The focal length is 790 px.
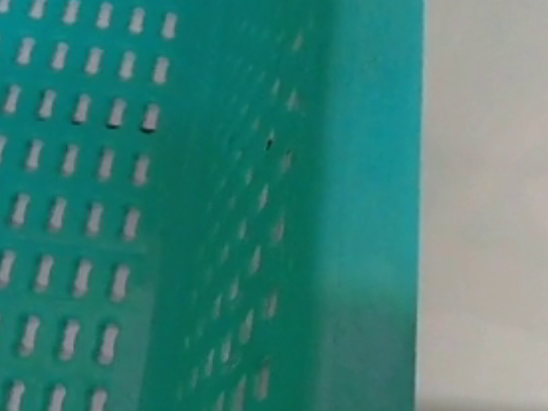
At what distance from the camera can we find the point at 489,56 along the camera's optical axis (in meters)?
0.23

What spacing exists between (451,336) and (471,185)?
43 millimetres

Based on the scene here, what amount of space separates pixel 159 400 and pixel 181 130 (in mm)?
70

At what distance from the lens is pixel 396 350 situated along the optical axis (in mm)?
86

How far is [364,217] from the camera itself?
0.09 metres

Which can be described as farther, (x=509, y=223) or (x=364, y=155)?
(x=509, y=223)

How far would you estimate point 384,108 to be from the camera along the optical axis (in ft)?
0.33

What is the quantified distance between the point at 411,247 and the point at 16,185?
5.23 inches

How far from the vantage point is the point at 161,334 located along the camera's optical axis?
18.3 centimetres

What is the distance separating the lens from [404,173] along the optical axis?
9.6cm

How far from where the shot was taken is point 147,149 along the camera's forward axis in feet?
0.67

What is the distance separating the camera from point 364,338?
0.281ft

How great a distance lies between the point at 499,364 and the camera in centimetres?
19.0

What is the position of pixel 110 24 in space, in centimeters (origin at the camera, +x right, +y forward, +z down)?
(-4.4, 22.0, -4.9)

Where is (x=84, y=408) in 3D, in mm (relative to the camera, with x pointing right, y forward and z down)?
(-41, 177, 44)

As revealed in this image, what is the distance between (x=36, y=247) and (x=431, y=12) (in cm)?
13.0

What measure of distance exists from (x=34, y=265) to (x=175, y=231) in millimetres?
33

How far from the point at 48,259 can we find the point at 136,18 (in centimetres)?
7.3

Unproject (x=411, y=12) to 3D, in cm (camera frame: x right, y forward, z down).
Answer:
(1.9, 10.7, -2.7)

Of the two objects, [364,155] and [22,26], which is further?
[22,26]
